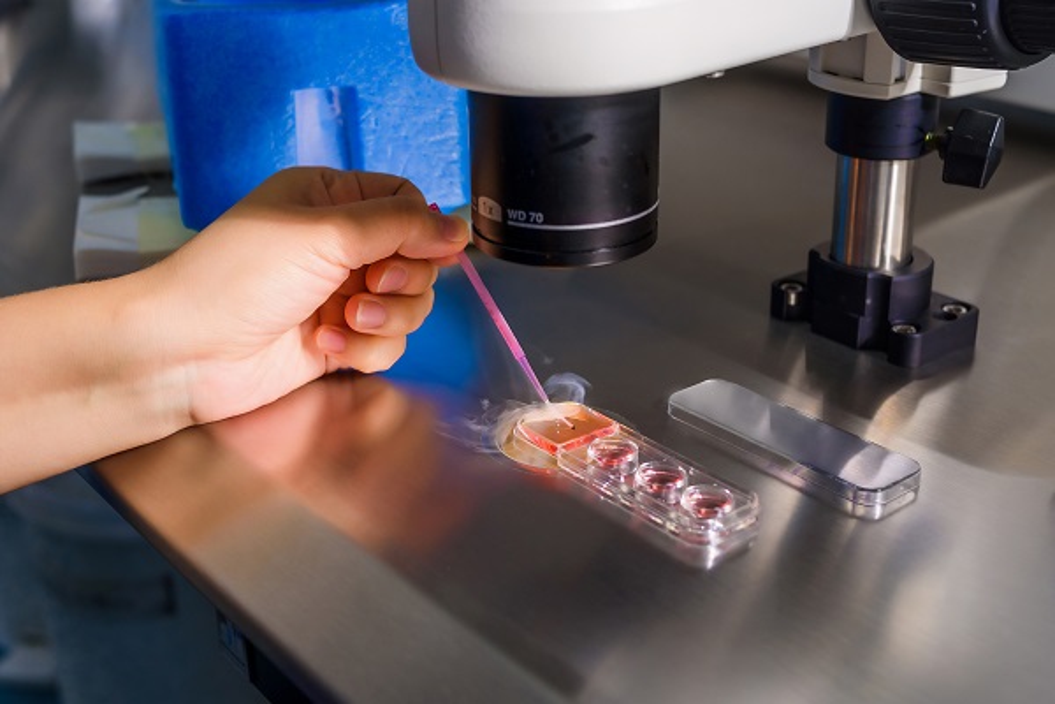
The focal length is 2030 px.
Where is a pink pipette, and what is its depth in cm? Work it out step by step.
Position in the image: (498, 319)
Opposite edges: (431, 203), (547, 402)
Span in pixels = sqrt((547 - 431)^2 + (402 - 203)^2) = 230 px
Real span ≈ 8.6 cm
Depth = focal length * real span / span in pixels = 2030 * 8.6 / 230 = 75.9 cm
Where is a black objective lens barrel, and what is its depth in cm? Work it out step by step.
Position in the image: (565, 176)
Opposite edges: (473, 180), (658, 173)
Span in pixels = sqrt((658 - 473)^2 + (180 - 173)^2) = 185 px
Real span ≈ 6.0 cm
Depth = focal length * real span / span in pixels = 2030 * 6.0 / 185 = 65.8 cm
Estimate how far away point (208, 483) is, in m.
0.702
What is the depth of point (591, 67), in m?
0.608
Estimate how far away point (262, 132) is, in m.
0.871
